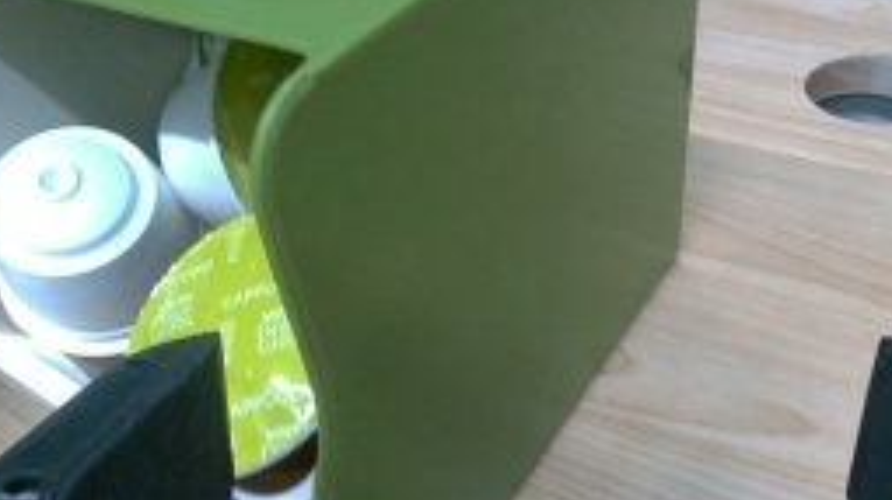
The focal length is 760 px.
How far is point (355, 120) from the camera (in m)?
0.10
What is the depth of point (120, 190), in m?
0.16
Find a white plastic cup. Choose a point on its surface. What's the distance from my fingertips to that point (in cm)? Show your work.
Where the fingertips would meet: at (523, 400), depth ≈ 11.2 cm
White plastic cup: at (85, 222), depth ≈ 15.7 cm
Forward = object depth - fingertip depth = 15.7 - 11.2 = 4.5 cm
Right of the fingertips ≈ -8.7 cm
Down from the fingertips ≈ -3.4 cm
Distance = sqrt(forward^2 + right^2 + down^2) = sqrt(4.5^2 + (-8.7)^2 + (-3.4)^2) = 10.4 cm
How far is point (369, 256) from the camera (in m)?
0.11
